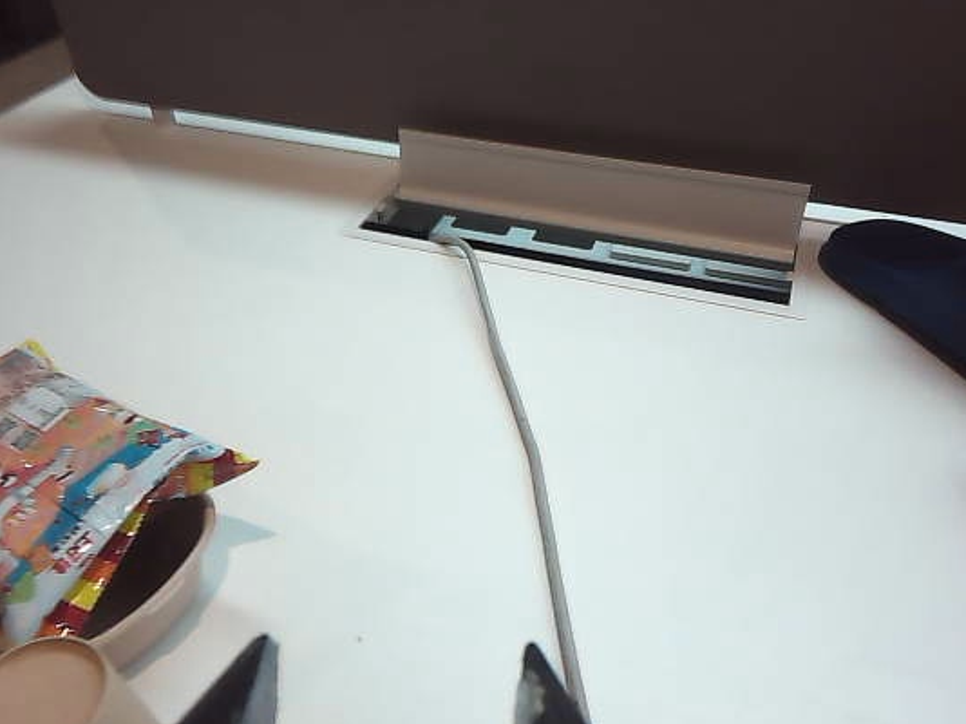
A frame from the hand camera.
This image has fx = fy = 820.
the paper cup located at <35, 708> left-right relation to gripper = left
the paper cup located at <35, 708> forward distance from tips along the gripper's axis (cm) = 11.7
